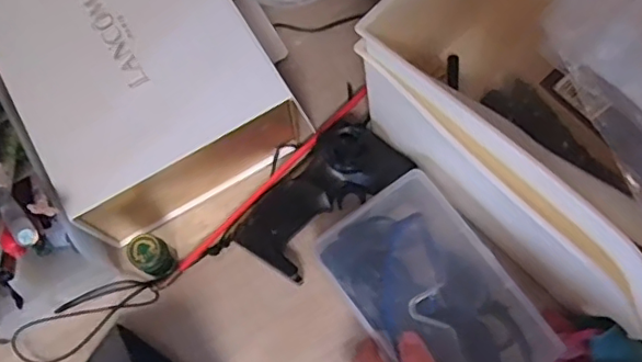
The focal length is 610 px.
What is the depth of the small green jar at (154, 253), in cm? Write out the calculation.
Edges: (133, 238), (171, 273)
Actual size across the line of sight ≈ 4.2 cm
Size in pixels = √((171 - 133)² + (273 - 238)²) = 52 px
Distance = focal length · actual size / size in pixels = 610 · 4.2 / 52 = 49.3 cm
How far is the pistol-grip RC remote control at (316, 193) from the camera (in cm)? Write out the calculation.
Edges: (259, 258), (380, 137)
Actual size across the line of sight ≈ 14.3 cm
Size in pixels = √((380 - 259)² + (258 - 137)²) = 171 px
Distance = focal length · actual size / size in pixels = 610 · 14.3 / 171 = 51.0 cm
